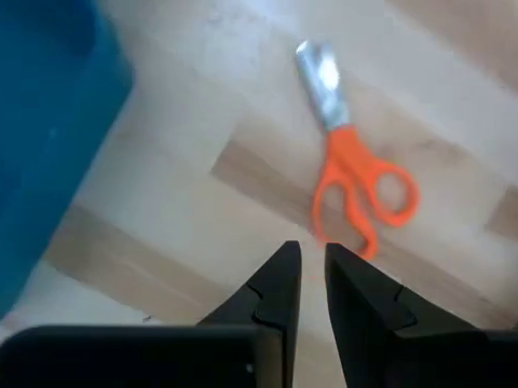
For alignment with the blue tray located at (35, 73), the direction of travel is left.
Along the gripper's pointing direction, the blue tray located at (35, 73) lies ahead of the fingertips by 94 millimetres.
